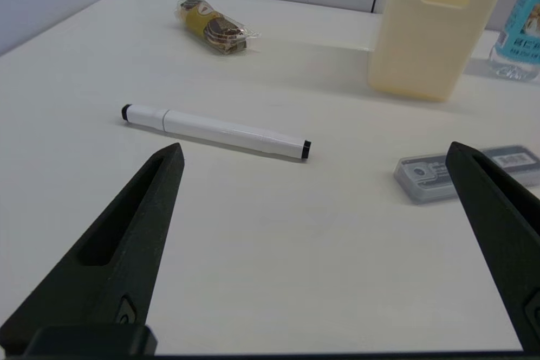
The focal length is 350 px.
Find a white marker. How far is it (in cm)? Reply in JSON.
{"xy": [178, 123], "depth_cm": 27.5}
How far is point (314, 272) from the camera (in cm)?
20.0
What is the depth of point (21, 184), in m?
0.227
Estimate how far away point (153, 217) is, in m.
0.092
